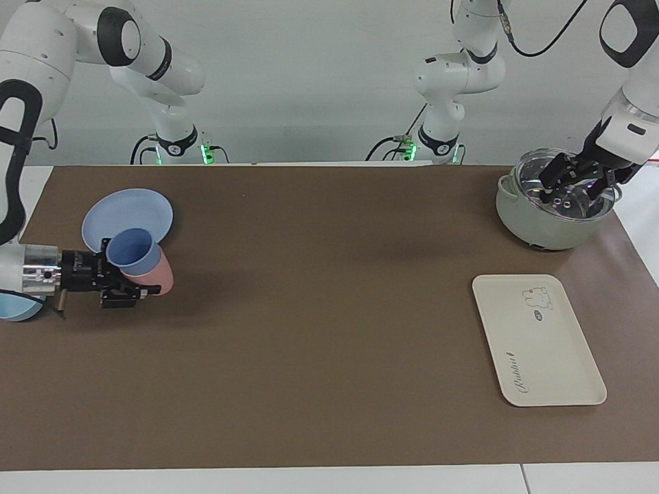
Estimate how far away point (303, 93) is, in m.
1.763
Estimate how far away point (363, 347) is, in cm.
92.2
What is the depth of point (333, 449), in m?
0.803
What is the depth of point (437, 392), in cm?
86.9
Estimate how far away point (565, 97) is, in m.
1.833
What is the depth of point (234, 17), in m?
1.493
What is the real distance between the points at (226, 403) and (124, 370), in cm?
23.1
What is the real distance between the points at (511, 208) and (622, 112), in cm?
51.1
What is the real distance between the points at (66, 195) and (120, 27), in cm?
57.5
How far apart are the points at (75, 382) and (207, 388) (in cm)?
27.5
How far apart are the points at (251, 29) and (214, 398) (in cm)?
129.0
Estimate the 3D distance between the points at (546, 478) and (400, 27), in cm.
146.0
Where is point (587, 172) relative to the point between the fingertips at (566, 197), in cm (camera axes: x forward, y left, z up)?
-8.1, 1.6, 2.9
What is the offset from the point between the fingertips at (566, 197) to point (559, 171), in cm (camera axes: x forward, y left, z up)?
-8.8, 6.4, 3.0
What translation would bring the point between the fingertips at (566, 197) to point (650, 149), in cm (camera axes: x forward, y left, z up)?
-20.4, 1.6, 3.7
